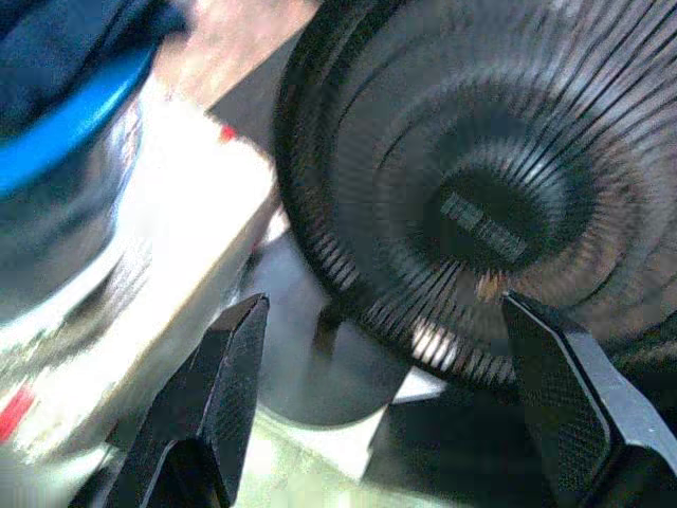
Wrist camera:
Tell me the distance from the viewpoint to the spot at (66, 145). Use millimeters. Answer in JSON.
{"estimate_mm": 156}
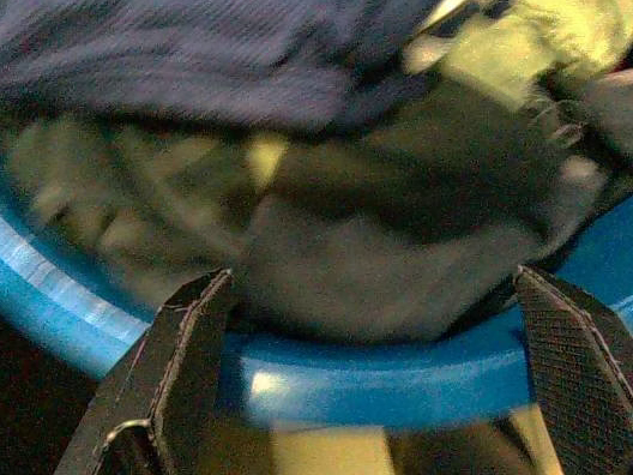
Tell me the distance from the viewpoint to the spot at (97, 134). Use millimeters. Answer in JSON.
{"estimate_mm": 135}
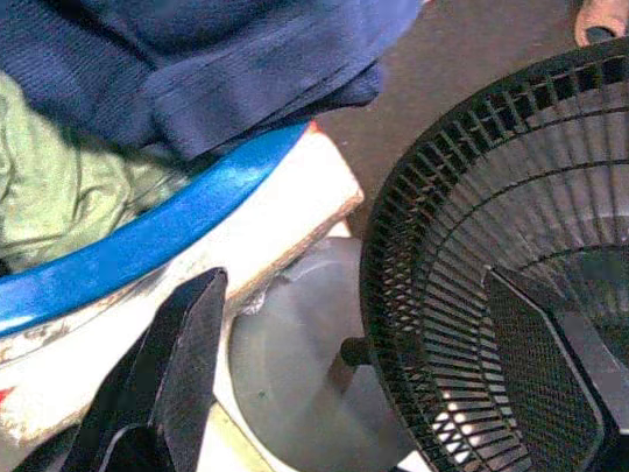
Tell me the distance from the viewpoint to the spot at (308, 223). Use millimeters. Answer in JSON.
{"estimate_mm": 490}
